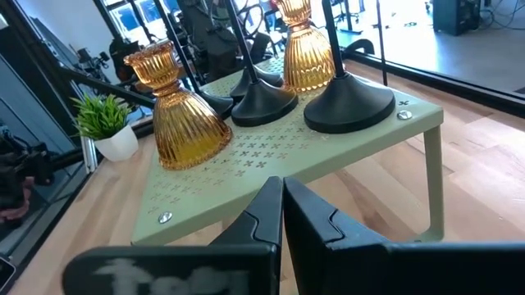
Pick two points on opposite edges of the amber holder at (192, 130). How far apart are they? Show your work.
Physical span ≈ 9.5 cm
Edges: (151, 46), (202, 162)
Span in the image = √((202 - 151)² + (162 - 46)²) = 127 px
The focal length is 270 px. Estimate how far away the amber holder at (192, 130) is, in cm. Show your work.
Distance = focal length · physical span / span in the image = 270 · 9.5 / 127 = 20.2 cm
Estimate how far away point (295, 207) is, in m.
0.083
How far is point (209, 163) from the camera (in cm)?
21.3
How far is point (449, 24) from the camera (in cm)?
308.1
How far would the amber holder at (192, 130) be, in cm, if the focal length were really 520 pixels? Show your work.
Distance = focal length · physical span / span in the image = 520 · 9.5 / 127 = 38.9 cm
